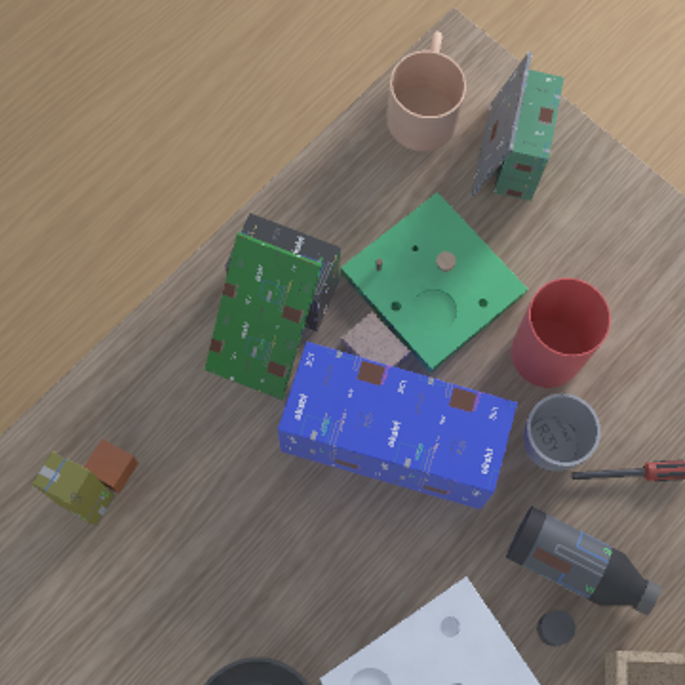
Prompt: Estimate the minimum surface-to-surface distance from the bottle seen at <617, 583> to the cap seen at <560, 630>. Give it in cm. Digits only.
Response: 1.9

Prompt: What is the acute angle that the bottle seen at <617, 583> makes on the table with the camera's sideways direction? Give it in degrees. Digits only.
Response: 28

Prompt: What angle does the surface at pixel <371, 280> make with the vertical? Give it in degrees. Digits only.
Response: 89

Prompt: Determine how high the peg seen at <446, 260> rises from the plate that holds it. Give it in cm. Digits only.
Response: 0.6

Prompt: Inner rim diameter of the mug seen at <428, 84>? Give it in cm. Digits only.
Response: 7.2

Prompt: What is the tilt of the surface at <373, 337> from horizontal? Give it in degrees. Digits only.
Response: 0

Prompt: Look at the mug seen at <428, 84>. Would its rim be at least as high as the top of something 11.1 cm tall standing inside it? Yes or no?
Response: No.

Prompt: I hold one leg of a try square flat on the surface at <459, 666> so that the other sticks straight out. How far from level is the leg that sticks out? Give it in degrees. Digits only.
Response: 90

